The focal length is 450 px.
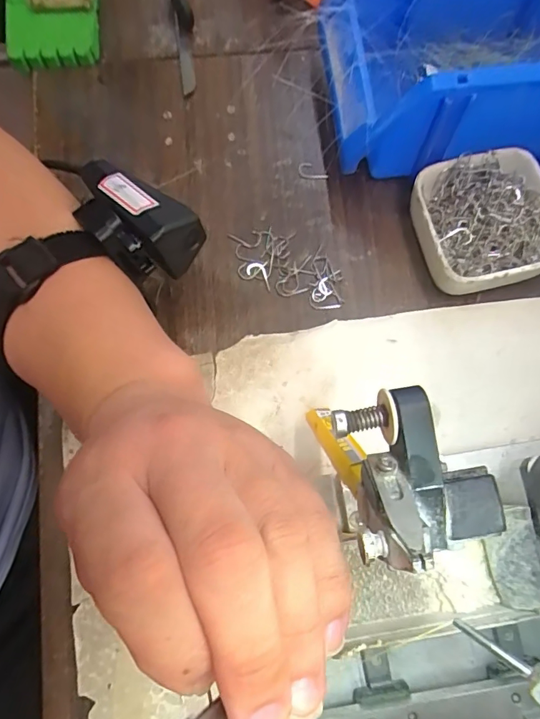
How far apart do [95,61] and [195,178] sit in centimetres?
11.4

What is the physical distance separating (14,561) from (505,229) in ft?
1.411

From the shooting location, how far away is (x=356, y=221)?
13.12 inches

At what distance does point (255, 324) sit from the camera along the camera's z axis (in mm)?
299

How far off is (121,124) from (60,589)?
31.3cm

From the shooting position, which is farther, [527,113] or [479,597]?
[527,113]

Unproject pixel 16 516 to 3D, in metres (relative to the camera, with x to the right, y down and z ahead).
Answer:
(-0.200, 0.128, 0.352)

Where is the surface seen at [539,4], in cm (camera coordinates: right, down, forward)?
(18.7, -23.9, 34.6)

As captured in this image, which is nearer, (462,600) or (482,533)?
(482,533)

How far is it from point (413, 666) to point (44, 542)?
22.2 centimetres

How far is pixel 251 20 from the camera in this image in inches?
15.13

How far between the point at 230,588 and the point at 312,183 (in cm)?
29.8

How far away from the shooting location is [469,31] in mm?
346

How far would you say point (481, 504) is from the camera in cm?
14.2

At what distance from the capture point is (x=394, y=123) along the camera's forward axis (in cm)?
28.8

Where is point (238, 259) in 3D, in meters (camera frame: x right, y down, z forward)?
(-0.020, -0.062, 0.318)

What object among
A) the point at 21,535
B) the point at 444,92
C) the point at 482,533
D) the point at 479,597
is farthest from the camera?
the point at 21,535

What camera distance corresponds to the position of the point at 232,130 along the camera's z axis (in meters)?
0.347

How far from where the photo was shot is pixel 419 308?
29.9 centimetres

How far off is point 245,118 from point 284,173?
0.049 metres

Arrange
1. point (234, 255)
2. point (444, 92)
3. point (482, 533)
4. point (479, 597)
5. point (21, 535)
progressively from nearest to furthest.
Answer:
point (482, 533)
point (479, 597)
point (444, 92)
point (234, 255)
point (21, 535)

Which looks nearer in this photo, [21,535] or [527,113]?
[527,113]

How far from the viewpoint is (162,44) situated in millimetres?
382
